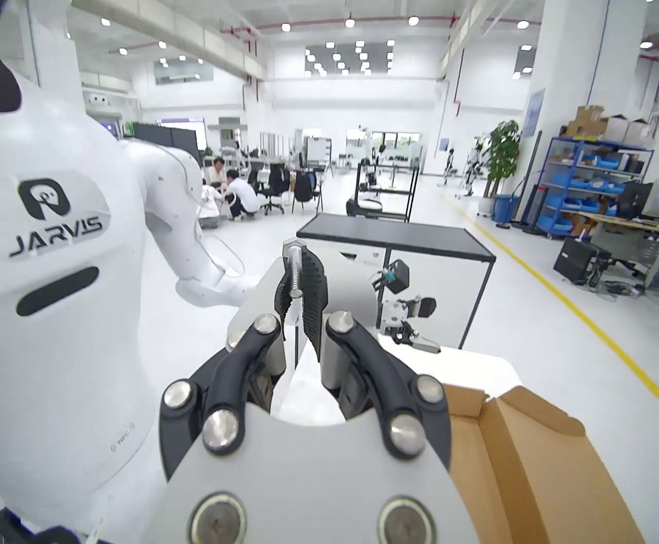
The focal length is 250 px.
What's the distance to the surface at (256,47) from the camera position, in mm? The surface at (256,47) appears at a camera distance of 5844 mm.
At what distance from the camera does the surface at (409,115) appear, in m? Along the camera's viewing axis, the surface at (409,115) is 5.995 m out.
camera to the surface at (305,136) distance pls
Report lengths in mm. The surface at (305,136) appears at a camera distance of 5881 mm.
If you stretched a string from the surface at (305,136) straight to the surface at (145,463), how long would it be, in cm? Measured in 3D, the distance from the surface at (305,136) to the surface at (145,463) is 646.5 cm.
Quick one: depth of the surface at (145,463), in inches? In this image, the depth of the surface at (145,463) is roughly 13.0 in.
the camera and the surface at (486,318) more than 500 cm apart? no
